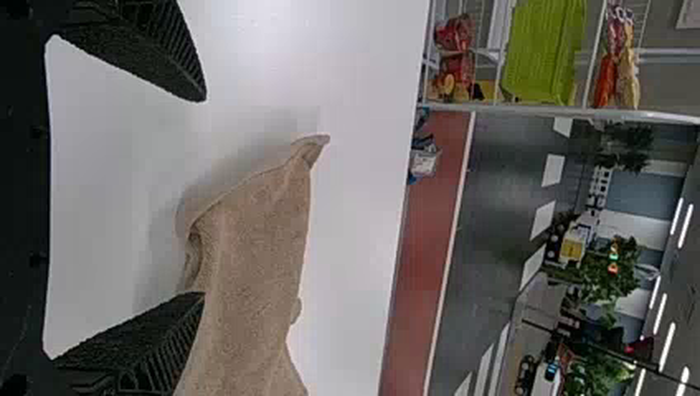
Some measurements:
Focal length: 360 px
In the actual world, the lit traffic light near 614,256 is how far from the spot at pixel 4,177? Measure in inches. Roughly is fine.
389

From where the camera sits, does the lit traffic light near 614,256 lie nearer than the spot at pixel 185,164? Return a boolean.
False

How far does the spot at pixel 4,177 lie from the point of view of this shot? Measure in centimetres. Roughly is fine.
9

